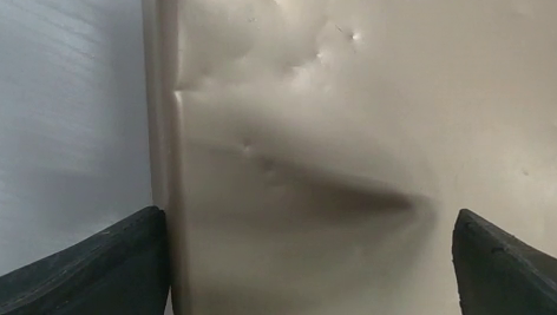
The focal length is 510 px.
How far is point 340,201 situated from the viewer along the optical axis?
13.9 centimetres

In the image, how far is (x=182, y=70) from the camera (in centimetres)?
12.4

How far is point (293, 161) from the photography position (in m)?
0.134

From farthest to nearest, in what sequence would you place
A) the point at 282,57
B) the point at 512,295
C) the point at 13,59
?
1. the point at 13,59
2. the point at 282,57
3. the point at 512,295

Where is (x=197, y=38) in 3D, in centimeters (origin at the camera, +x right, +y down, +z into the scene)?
(-1.9, -2.8, 12.4)

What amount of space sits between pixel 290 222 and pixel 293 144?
0.069 ft

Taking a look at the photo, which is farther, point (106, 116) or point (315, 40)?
point (106, 116)

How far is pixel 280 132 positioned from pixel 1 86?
0.296 ft

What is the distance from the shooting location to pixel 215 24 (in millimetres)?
124

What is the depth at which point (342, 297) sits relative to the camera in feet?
0.476

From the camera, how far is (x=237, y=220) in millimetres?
133

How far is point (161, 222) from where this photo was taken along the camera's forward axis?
0.142 meters

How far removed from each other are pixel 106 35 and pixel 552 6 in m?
0.141

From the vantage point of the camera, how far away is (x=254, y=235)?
13.5cm

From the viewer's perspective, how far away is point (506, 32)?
147 millimetres

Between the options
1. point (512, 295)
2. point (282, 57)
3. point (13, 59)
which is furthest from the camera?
point (13, 59)

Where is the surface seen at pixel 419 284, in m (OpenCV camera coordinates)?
(0.043, 0.039, 0.152)

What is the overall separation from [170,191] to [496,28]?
0.339 feet

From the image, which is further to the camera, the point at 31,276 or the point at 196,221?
the point at 196,221

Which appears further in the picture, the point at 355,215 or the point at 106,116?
the point at 106,116

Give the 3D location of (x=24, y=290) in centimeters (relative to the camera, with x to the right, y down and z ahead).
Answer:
(-4.2, 2.2, 8.9)

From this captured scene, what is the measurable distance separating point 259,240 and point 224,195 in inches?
0.61
